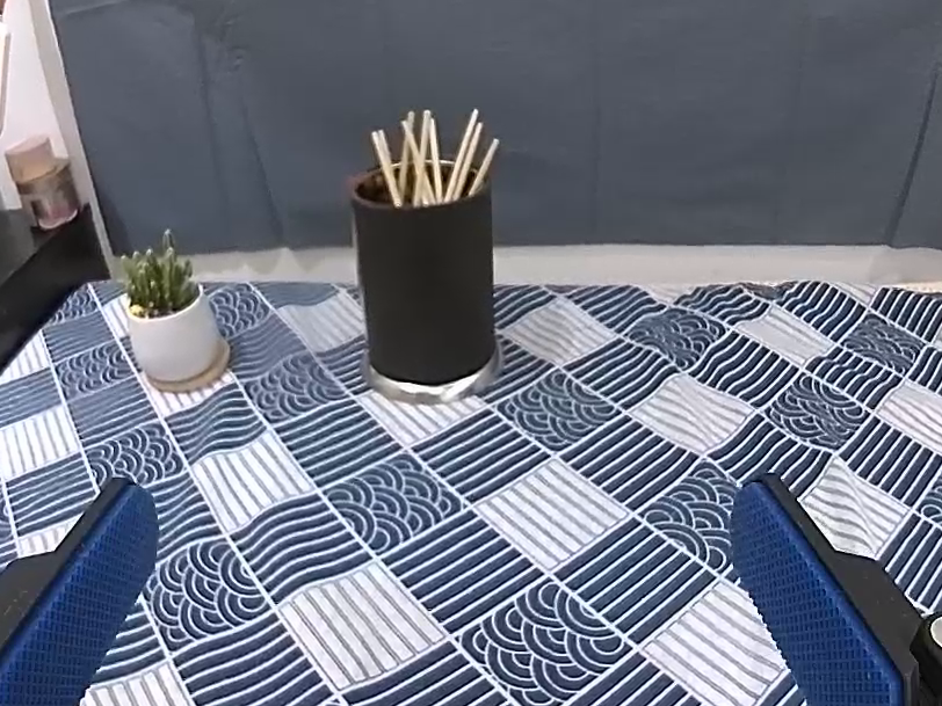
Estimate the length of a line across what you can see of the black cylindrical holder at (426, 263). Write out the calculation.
Real size ≈ 9.9 cm
Opposite edges: (360, 284), (492, 280)
Size in the image = sqrt((492 - 360)^2 + (284 - 280)^2) = 132 px
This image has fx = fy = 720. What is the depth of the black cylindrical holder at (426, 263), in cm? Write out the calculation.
Distance from the camera = focal length * real size / size in the image = 720 * 9.9 / 132 = 54.0 cm
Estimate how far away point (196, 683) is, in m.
0.342
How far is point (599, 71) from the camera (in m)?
0.647
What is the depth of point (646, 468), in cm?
47.6
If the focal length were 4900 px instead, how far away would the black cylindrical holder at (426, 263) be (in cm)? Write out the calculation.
Distance from the camera = focal length * real size / size in the image = 4900 * 9.9 / 132 = 367.5 cm
